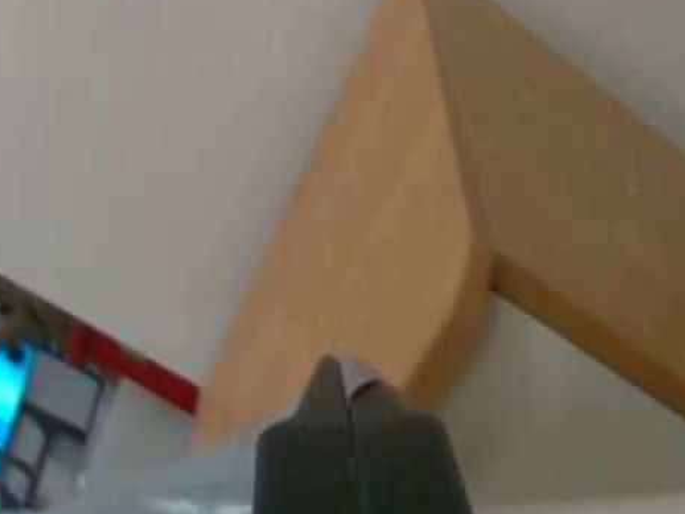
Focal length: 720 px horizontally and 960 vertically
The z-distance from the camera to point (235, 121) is 673 mm.
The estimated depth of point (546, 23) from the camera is 653 mm.
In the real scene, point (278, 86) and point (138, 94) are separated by 128 mm, point to point.
